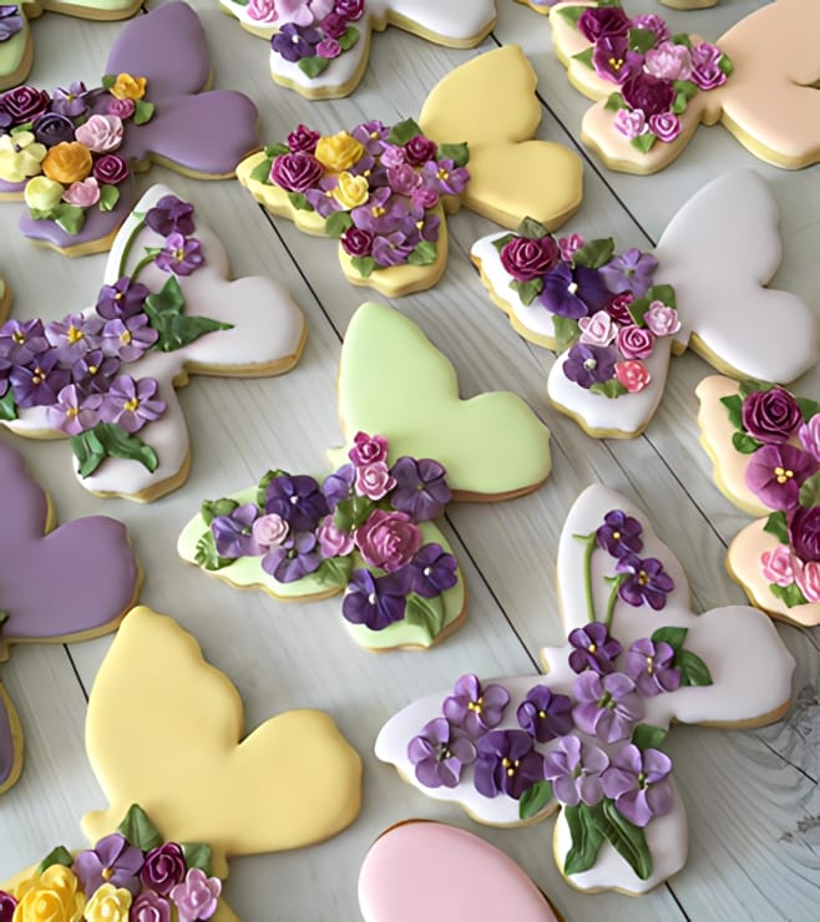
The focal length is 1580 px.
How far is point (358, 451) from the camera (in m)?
0.366
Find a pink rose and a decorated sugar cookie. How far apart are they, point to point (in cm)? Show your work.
Pink rose: at (388, 540), depth ≈ 35.6 cm
Decorated sugar cookie: at (600, 707), depth ≈ 34.6 cm
Gap across the image ≈ 5.9 cm
Depth gap = 35.6 − 34.6 = 1.0 cm
Total distance = √(gap across the image² + depth gap²) = √(5.9² + 1.0²) = 6.0 cm
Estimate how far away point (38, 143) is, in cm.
41.1
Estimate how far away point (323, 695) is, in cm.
35.6
